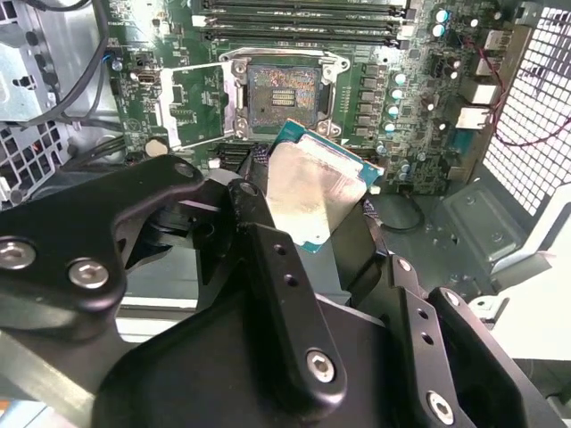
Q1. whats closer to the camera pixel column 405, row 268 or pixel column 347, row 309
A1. pixel column 347, row 309

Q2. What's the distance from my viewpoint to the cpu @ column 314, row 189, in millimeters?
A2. 145

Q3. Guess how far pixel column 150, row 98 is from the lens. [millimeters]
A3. 298

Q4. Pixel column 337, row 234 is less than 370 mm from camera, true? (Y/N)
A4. Y

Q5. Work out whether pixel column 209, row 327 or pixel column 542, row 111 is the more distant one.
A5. pixel column 542, row 111

